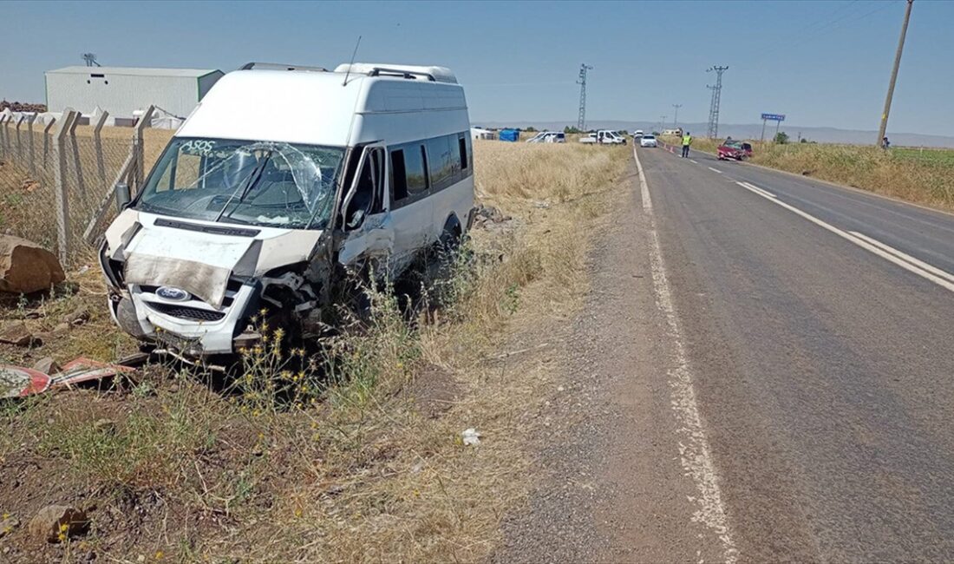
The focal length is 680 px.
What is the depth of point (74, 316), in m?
6.95
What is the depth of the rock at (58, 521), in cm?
345.7
